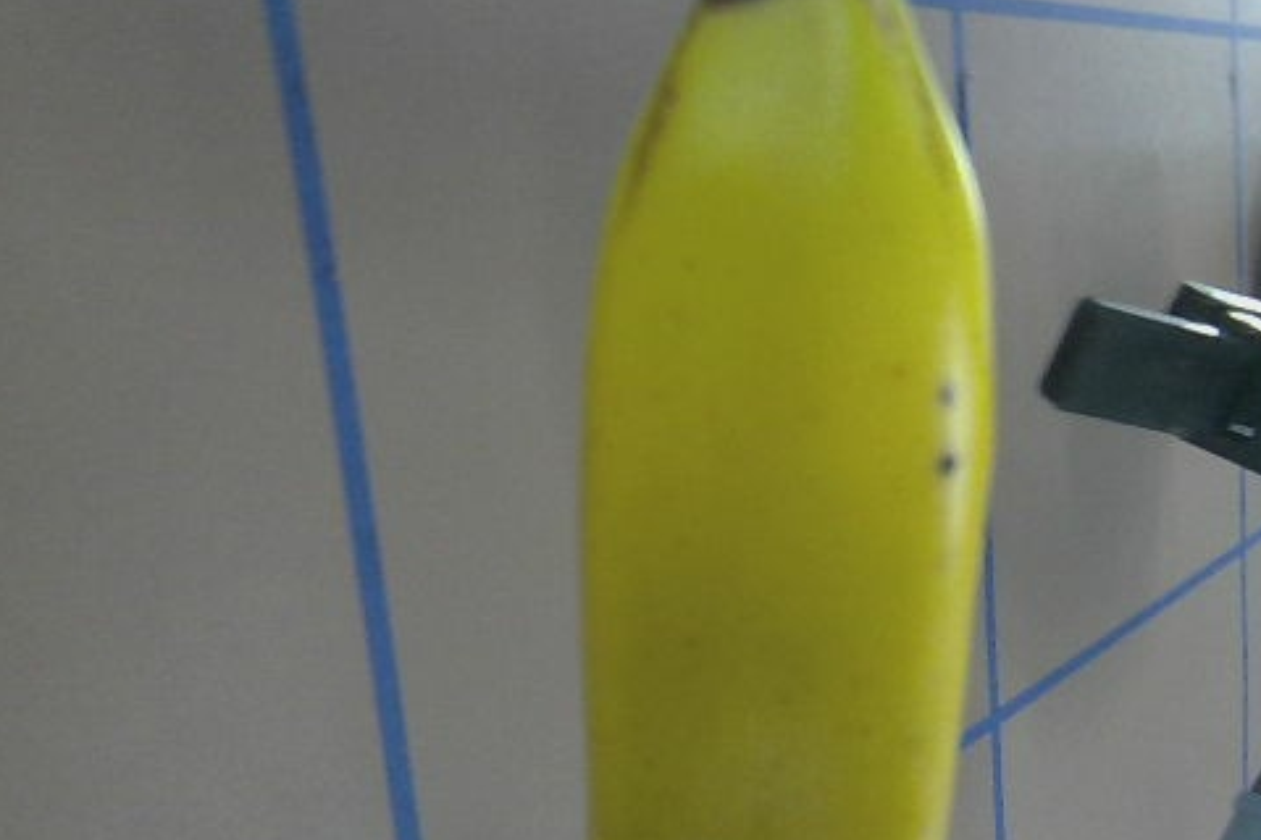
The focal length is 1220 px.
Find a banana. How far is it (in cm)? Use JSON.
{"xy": [792, 395], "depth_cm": 11.5}
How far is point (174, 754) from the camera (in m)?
0.359
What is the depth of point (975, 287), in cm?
12.1
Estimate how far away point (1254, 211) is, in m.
0.957
